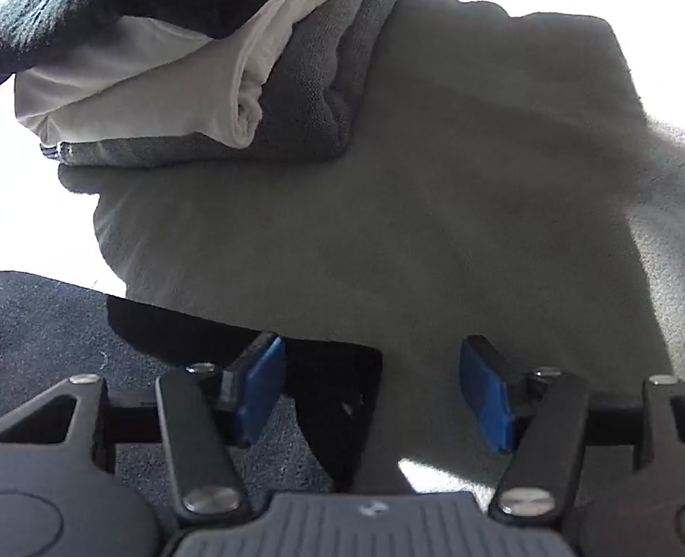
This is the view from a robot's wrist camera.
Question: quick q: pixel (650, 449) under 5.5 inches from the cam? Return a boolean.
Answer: True

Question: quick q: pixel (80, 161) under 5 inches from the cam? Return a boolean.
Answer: False

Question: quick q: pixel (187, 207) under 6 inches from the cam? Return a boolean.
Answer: False

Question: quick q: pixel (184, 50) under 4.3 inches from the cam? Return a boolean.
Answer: False

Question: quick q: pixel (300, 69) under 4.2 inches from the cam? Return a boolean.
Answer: False

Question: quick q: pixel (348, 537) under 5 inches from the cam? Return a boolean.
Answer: True

